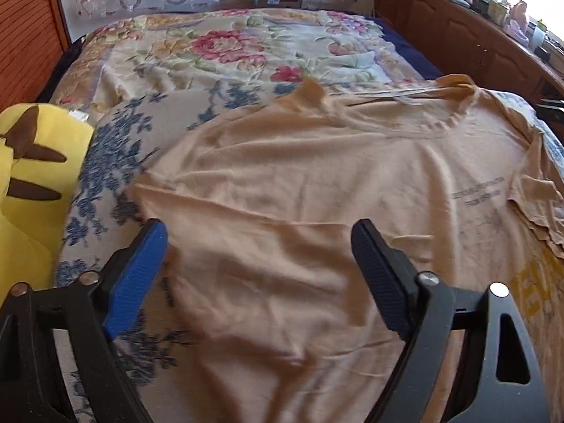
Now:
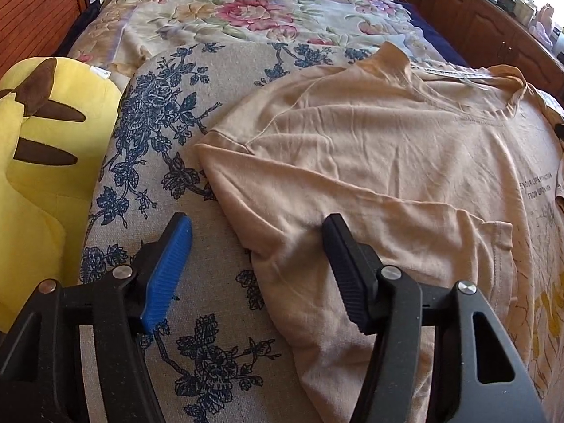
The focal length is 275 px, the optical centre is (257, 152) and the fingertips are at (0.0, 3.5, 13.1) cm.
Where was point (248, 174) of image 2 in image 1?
[168, 206]
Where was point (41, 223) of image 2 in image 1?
[30, 248]
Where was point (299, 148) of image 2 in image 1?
[213, 182]
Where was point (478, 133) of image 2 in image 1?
[407, 149]
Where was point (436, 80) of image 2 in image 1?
[365, 103]
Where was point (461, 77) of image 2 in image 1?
[396, 95]
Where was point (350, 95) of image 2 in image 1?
[269, 130]
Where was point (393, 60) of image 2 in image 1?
[311, 93]
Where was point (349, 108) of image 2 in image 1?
[259, 144]
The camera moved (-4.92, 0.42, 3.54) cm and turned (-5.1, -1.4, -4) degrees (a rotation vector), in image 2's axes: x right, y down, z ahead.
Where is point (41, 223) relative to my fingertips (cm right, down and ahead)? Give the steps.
In image 1: (30, 248)
Lens distortion: too large to triangulate
Depth by eye ≈ 19.8 cm
Right of the camera ≈ -21.0 cm
Down from the camera ≈ 6.9 cm
Offset = (right, down, depth) − fingertips = (-21.0, 6.9, 19.8) − (0.0, 3.5, 13.1) = (-21.0, 3.4, 6.7) cm
Between the fingers? no
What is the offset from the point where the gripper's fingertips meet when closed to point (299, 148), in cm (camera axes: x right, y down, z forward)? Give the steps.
In image 1: (213, 182)
Lens distortion: small
With the camera's turn undone = (213, 182) rotated by (5.1, 1.4, 4) degrees = (219, 154)
Parallax in x = 219 − 299 = -80 px
Pixels from centre = 219 − 257 = -38 px
Depth = (focal length × move right − pixels from centre × move ahead) / parallax = (275 × (-4.92) − (-38) × 3.54) / (-80) = (-1353 − (-134.52)) / (-80) = -1218.48 / (-80) = 15.2 cm
Right of the camera = (x − centre x) × depth / focal length = (299 − 257) × 15.2 / 275 = 2.3 cm
Down from the camera = (y − centre y) × depth / focal length = (148 − 152) × 15.2 / 275 = -0.2 cm
Offset = (right, down, depth) − fingertips = (2.3, -0.2, 15.2) − (0.0, 3.5, 13.1) = (2.3, -3.7, 2.1) cm
Between the fingers? no
